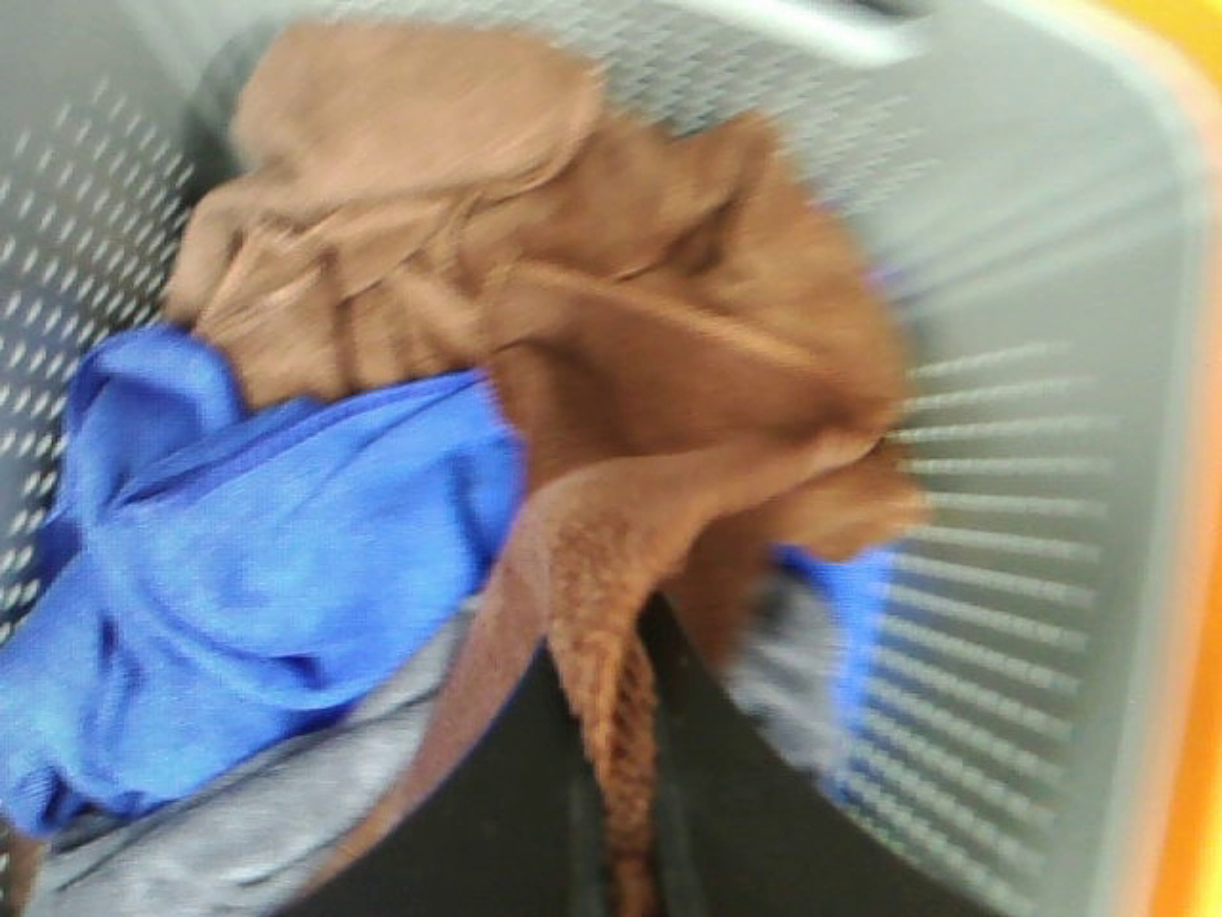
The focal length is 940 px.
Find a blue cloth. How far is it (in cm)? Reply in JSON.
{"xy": [251, 554], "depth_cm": 25.4}
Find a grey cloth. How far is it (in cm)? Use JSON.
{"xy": [251, 831], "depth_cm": 24.4}
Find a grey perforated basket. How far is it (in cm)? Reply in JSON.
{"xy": [1032, 480], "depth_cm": 23.9}
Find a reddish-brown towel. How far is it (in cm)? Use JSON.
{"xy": [575, 365], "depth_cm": 27.2}
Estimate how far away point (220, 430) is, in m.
0.27
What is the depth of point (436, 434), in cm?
27.4
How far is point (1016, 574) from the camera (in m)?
0.24
